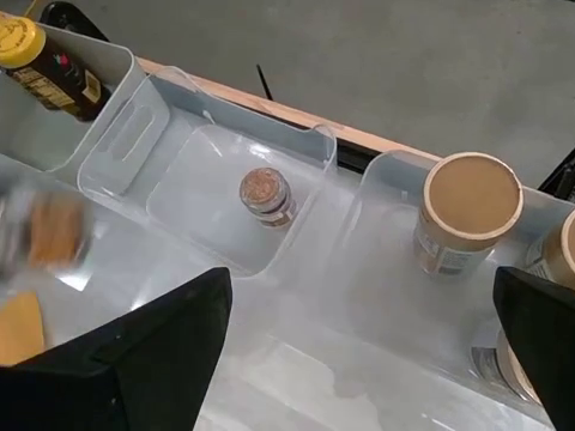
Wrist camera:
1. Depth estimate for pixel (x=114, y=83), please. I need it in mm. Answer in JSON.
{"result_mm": 456}
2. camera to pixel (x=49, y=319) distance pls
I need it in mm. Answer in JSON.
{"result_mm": 406}
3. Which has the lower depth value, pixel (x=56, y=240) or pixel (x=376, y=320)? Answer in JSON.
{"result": "pixel (x=56, y=240)"}
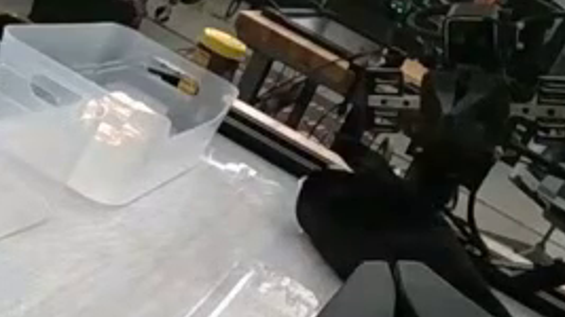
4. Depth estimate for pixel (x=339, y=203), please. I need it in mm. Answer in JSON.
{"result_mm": 638}
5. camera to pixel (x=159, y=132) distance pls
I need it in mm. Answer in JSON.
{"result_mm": 515}
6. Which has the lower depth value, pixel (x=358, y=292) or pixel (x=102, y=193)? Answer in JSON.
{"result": "pixel (x=358, y=292)"}
